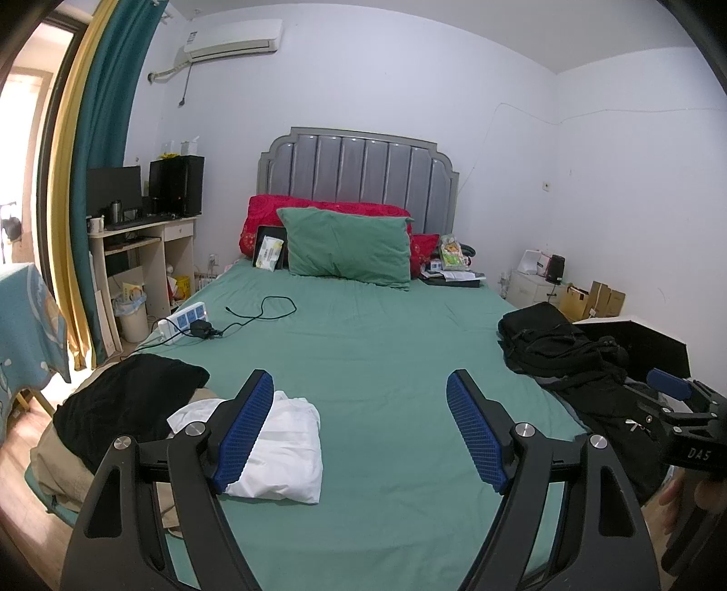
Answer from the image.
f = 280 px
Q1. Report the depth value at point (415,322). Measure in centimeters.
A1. Approximately 99.7 cm

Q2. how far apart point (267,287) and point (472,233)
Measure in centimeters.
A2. Approximately 167.5 cm

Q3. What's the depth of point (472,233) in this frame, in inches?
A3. Approximately 83.1 in

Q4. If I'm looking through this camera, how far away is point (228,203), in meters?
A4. Approximately 1.834 m

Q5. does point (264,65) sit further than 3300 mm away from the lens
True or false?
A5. False

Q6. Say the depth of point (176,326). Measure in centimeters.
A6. Approximately 65.5 cm

